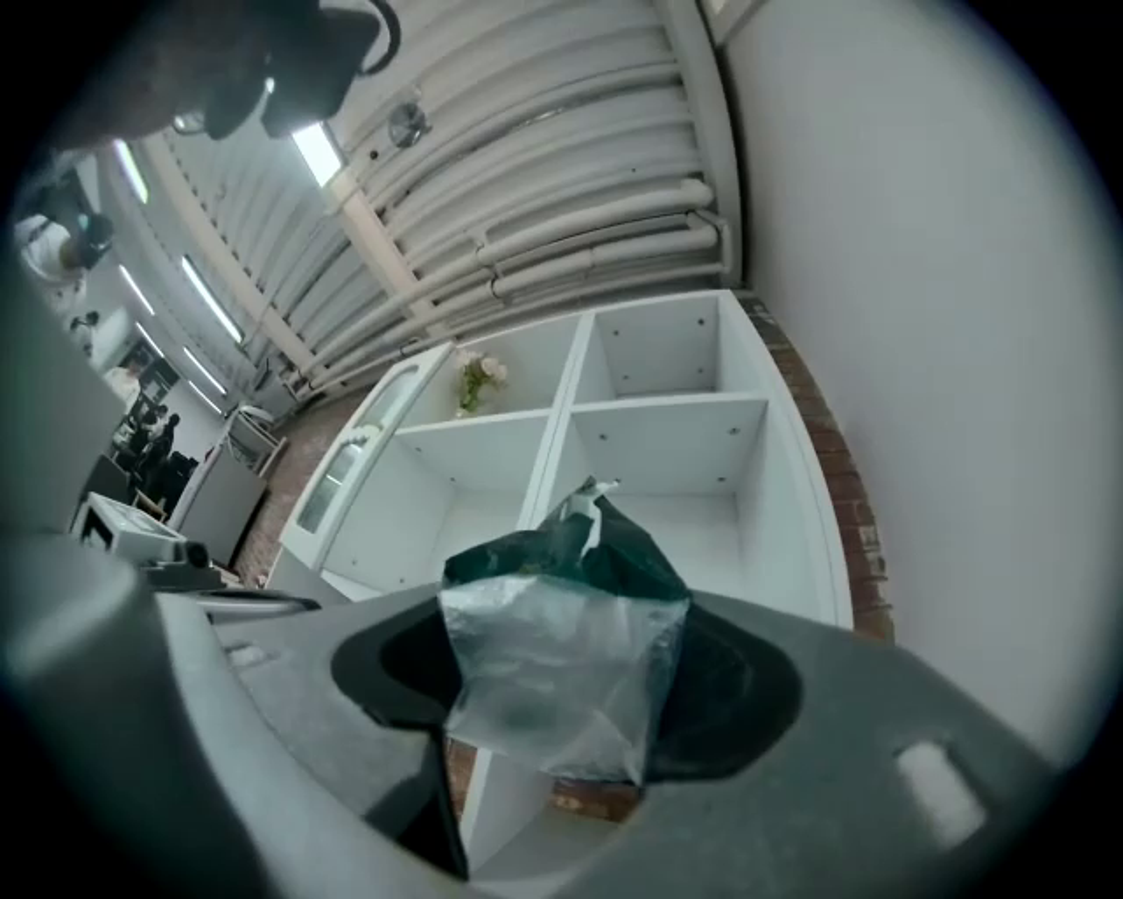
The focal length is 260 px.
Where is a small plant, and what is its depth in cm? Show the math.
Location: (481, 369)
Opposite edges: (461, 383), (506, 382)
Apparent span = sqrt((506 - 461)^2 + (383 - 382)^2) = 45 px
True span ≈ 12.4 cm
Depth = focal length * true span / apparent span = 260 * 12.4 / 45 = 71.6 cm
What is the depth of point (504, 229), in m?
1.342
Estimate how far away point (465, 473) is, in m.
0.624
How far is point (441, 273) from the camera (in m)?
1.228
